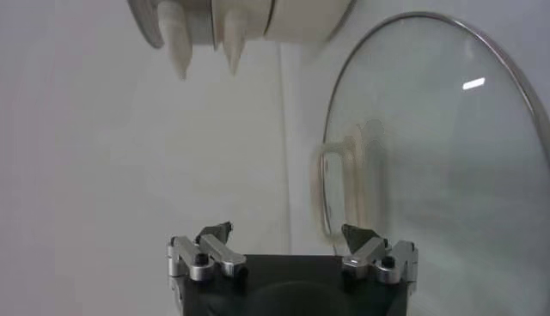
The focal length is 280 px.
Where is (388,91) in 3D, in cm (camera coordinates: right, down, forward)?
(10.1, -6.1, 25.5)

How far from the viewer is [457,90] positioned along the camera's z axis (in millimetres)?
185

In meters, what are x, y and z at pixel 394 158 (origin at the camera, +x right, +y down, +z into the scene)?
(0.106, -0.001, 0.252)

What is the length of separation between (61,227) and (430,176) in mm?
658

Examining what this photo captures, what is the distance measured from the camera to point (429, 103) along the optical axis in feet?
0.69

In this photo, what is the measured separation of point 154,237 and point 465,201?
22.46 inches

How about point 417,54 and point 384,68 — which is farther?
point 384,68

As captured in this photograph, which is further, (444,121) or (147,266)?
(147,266)

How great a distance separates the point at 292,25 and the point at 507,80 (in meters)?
0.22

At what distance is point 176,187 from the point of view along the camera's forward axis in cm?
59.5

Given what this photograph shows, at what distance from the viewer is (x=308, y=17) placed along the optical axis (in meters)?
0.30

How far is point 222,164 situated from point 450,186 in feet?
1.57

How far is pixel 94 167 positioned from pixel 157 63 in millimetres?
249

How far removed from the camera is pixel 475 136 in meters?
0.17

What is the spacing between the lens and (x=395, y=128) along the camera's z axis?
0.25m

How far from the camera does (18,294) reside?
54.7 centimetres

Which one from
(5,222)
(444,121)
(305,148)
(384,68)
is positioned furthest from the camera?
(5,222)

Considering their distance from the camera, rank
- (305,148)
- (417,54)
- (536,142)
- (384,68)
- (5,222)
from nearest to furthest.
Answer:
(536,142), (417,54), (384,68), (305,148), (5,222)

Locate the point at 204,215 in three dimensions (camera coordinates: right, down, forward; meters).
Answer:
(-0.155, 0.122, 0.605)

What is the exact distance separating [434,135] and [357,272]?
0.12 m

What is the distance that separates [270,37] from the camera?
13.67 inches

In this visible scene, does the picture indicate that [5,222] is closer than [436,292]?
No

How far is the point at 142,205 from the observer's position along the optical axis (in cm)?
58.4
